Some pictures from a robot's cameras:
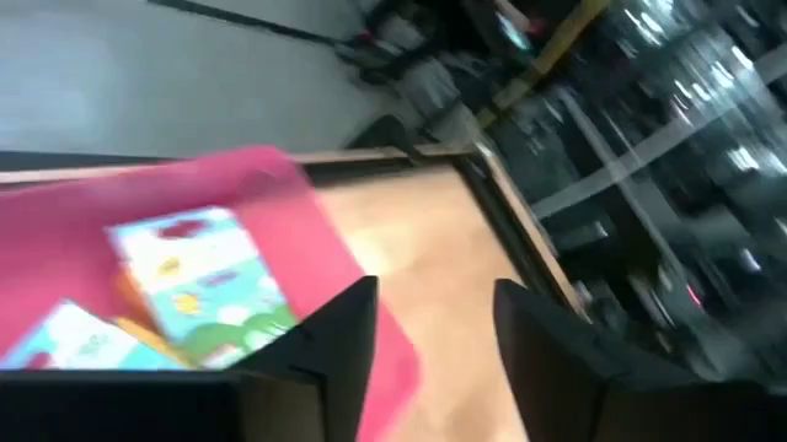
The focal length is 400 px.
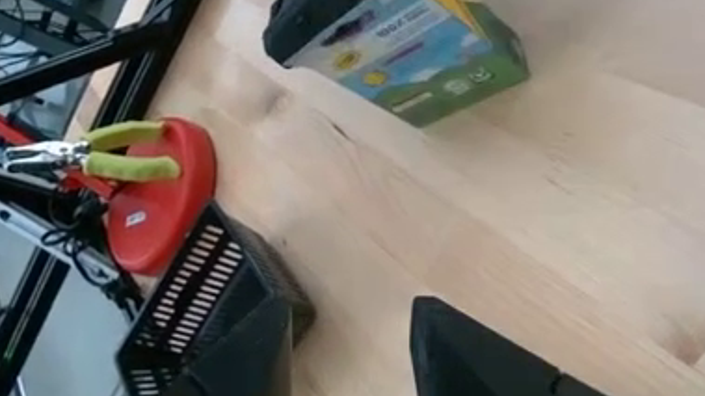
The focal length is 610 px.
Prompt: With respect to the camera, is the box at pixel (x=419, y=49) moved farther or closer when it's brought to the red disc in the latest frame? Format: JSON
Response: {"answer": "farther"}

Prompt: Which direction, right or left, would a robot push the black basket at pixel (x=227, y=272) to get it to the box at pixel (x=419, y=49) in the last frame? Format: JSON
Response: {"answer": "right"}

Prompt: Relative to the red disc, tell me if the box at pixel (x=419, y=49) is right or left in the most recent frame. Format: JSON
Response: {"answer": "right"}

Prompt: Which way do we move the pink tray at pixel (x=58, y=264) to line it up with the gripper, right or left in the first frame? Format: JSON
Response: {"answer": "right"}

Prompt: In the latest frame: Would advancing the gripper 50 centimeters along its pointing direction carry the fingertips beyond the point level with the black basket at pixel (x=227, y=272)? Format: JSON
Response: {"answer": true}

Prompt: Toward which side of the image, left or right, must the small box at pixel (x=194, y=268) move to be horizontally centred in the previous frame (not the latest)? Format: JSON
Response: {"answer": "right"}

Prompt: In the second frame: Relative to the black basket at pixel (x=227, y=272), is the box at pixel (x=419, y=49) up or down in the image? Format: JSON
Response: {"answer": "up"}

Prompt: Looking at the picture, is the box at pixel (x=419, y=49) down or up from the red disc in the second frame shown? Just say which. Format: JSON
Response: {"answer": "up"}

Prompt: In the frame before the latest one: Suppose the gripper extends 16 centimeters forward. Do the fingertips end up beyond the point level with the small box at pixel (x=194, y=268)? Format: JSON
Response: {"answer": true}

